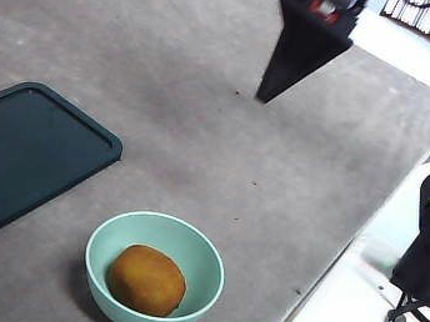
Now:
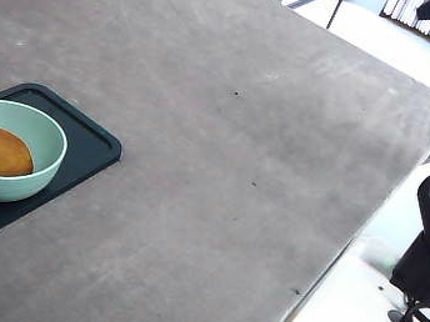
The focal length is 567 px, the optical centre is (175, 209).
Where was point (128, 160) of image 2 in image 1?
[128, 159]
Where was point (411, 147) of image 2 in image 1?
[412, 147]
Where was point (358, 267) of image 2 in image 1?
[358, 267]
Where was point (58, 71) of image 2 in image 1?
[58, 70]
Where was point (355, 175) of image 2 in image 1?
[356, 175]
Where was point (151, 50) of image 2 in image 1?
[152, 49]
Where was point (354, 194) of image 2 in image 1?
[354, 193]
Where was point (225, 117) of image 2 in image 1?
[226, 117]
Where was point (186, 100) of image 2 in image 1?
[187, 99]
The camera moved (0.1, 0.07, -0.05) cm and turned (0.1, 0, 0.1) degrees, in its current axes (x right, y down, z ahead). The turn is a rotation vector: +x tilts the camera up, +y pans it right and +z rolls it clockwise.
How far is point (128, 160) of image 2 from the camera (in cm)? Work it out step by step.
In image 1: (128, 159)
Lens distortion: small
Corrected for the turn = (128, 159) rotated by (-0.1, 0, -0.1) degrees = (128, 160)
Shift in x = 128 - 128 = 0 px, too small to triangulate
Depth by eye ≈ 66.2 cm
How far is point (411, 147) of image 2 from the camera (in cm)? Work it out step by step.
In image 1: (412, 147)
Lens distortion: small
Corrected for the turn = (412, 147) rotated by (-0.1, 0, -0.1) degrees = (412, 148)
Shift in x = 412 - 411 = 1 px, too small to triangulate
Depth by eye ≈ 85.3 cm
